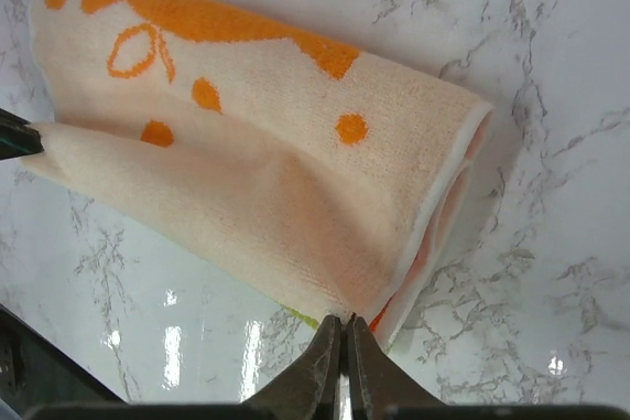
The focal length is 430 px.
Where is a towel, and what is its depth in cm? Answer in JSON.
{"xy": [304, 160], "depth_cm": 17.7}
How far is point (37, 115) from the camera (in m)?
0.304
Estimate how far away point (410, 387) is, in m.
0.086
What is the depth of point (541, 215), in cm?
15.6
